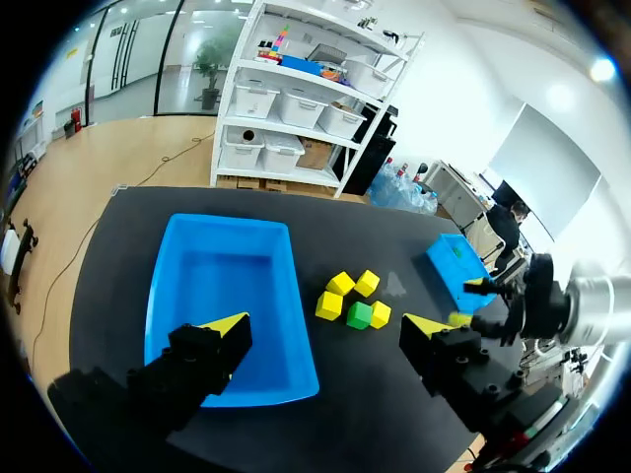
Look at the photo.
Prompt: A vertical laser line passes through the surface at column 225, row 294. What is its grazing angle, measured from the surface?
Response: 90 degrees.

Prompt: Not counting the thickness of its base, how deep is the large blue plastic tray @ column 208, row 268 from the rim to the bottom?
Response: 6.8 cm.

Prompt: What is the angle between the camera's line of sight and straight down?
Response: 48 degrees.

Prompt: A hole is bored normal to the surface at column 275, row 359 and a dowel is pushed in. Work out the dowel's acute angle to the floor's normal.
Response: 3 degrees.

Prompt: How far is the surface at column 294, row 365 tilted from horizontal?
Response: 88 degrees.

